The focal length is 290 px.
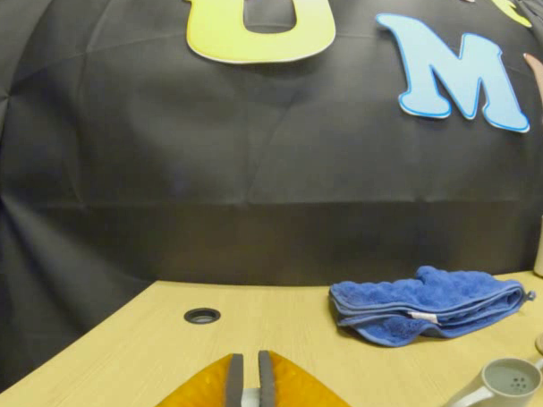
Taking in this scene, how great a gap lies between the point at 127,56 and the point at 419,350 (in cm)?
76.1

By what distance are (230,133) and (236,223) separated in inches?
7.35

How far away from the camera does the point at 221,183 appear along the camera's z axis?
50.9 centimetres

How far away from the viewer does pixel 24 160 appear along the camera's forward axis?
0.456m

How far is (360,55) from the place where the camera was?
0.499 meters

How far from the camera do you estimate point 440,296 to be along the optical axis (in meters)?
0.370

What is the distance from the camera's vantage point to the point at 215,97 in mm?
494

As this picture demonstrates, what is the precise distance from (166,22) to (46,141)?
391 mm

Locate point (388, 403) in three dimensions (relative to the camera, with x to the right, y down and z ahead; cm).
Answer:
(11.8, 20.8, 19.0)

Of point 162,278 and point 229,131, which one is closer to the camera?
point 229,131

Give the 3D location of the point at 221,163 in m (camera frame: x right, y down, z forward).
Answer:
(-0.089, -0.083, 0.506)

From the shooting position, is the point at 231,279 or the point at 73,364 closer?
the point at 73,364

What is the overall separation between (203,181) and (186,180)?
3.2cm

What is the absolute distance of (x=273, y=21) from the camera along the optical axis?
1.602 feet

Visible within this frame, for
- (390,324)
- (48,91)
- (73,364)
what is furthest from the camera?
(48,91)

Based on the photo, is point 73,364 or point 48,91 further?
point 48,91

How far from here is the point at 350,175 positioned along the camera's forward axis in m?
0.505

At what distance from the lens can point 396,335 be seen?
318mm

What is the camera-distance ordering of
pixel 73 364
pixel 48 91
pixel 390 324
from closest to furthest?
pixel 73 364 → pixel 390 324 → pixel 48 91

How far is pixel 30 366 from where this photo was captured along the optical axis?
16.95 inches

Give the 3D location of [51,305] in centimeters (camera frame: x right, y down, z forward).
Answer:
(-52.1, 26.3, 49.0)

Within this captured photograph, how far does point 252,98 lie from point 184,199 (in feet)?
0.810

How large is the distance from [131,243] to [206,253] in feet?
0.527
